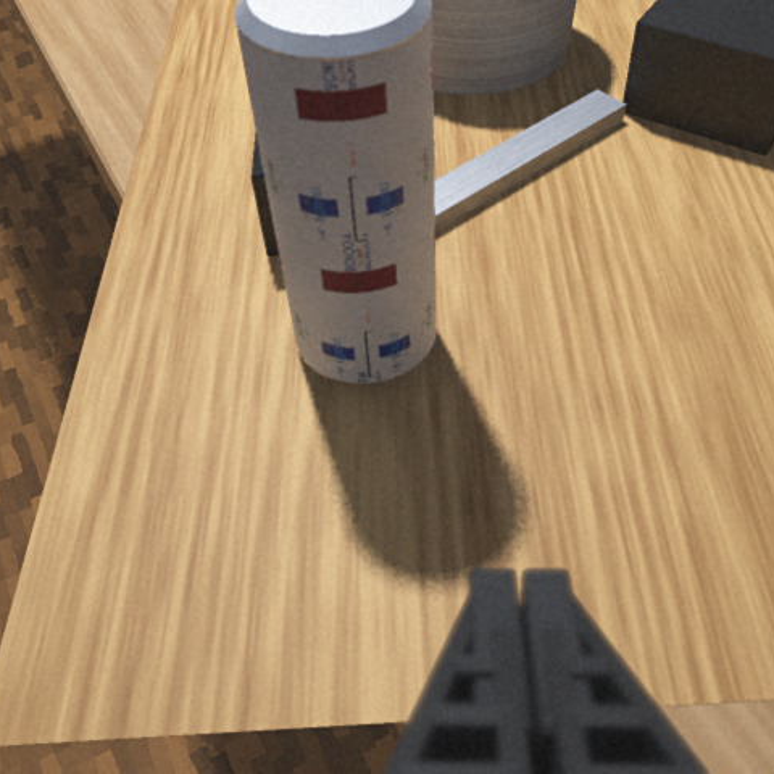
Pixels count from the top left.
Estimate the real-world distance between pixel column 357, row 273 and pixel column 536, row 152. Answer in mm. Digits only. 158
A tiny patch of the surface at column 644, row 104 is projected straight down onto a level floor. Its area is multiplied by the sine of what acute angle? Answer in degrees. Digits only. 0
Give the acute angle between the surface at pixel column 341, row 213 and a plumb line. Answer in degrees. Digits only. 0
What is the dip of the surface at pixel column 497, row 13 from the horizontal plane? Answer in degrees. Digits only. 89
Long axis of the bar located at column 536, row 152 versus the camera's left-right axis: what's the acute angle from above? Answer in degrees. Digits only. 40
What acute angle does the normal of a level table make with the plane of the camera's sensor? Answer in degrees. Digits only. 50
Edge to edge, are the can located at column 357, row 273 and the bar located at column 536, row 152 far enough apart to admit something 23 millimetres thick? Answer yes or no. yes
